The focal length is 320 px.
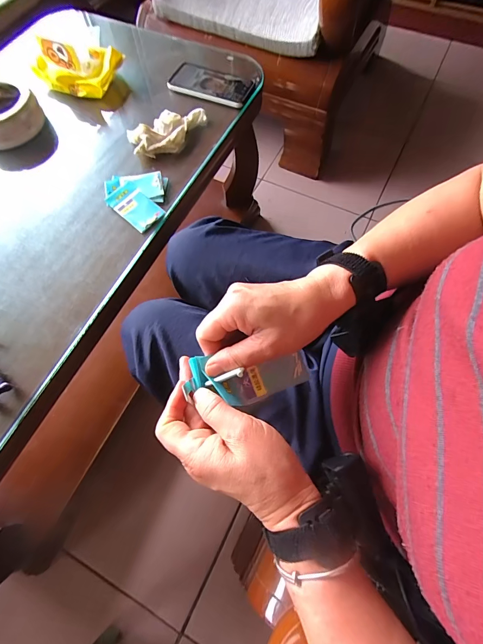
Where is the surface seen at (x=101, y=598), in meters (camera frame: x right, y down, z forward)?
(-0.308, 0.605, 0.712)

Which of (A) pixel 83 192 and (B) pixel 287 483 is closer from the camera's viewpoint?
(B) pixel 287 483

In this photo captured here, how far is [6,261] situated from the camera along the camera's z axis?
1.657 feet

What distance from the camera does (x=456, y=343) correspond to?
0.203 metres

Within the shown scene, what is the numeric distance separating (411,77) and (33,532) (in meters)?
1.935

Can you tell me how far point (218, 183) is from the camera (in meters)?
1.017

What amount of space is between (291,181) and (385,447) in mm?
1075

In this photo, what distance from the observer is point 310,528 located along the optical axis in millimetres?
225

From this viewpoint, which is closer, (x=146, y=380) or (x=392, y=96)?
(x=146, y=380)

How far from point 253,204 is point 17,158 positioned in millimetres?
610

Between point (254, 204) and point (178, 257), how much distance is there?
2.072 feet

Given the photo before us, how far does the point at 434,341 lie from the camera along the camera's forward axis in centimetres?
22.4

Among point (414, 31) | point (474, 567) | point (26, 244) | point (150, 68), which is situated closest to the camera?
point (474, 567)

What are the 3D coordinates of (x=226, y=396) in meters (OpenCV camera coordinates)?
(-0.013, 0.064, 0.280)

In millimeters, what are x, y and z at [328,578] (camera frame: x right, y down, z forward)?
(58, 171, 217)

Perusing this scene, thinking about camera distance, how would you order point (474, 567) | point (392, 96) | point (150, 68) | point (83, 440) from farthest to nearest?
point (392, 96), point (83, 440), point (150, 68), point (474, 567)

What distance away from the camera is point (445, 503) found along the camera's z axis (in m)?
0.182

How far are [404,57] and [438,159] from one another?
2.147 feet

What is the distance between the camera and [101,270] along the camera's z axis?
503 millimetres

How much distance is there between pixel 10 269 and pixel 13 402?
0.204 metres

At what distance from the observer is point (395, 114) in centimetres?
130.5

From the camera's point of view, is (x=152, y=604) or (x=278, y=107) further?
(x=278, y=107)

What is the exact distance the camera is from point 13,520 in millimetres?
684
